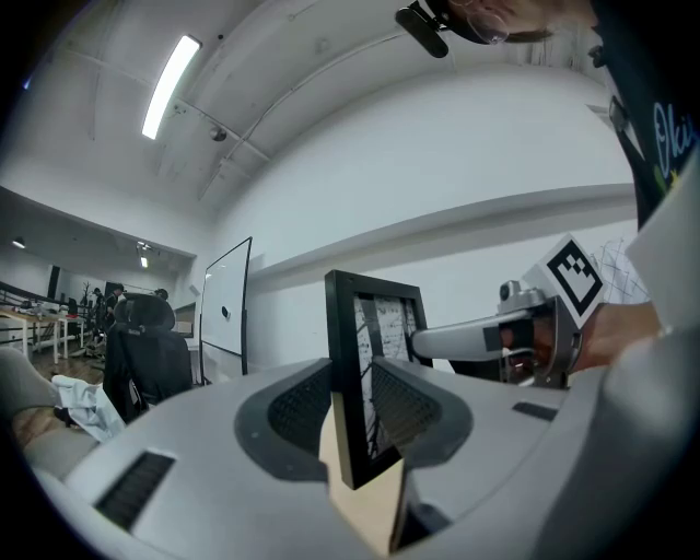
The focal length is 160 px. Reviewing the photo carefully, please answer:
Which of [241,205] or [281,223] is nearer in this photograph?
[281,223]

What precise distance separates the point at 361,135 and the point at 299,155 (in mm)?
760

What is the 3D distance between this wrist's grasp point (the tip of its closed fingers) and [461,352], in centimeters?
8.2

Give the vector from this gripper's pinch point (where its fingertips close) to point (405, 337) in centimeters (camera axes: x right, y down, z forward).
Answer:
(4.1, -0.3, 2.8)

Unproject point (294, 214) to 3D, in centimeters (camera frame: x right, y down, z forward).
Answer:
(-42.6, -50.8, 119.3)

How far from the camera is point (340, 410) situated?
0.323ft

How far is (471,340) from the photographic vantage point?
0.11 m

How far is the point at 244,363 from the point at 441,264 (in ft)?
4.45

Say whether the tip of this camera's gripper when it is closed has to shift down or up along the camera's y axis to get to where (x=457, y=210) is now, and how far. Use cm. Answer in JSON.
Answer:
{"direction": "up", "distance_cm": 36.5}

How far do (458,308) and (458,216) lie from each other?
427mm

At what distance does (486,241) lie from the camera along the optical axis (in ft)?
2.03

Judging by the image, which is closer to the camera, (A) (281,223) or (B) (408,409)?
(B) (408,409)

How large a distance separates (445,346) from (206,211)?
4.04 meters

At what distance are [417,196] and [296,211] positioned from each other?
0.88 m

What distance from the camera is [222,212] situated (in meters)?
2.56

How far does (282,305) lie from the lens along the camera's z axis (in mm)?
1297

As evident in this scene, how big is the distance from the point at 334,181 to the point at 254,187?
1553mm

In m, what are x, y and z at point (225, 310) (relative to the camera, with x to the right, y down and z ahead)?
(-1.032, 0.248, 1.175)

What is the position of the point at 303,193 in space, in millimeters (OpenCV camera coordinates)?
(-371, -702, 1207)

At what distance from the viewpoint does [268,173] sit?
174.5 cm

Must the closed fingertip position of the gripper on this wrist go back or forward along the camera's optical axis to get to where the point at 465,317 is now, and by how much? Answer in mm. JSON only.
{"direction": "forward", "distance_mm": 518}

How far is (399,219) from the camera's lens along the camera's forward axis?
28.99 inches

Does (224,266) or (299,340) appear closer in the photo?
(299,340)

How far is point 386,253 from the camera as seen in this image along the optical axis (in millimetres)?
898

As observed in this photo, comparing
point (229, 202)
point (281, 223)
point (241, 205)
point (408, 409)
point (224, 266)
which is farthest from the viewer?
point (229, 202)

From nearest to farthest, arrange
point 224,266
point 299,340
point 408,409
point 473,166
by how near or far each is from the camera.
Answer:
point 408,409, point 473,166, point 299,340, point 224,266

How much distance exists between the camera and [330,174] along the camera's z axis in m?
1.09
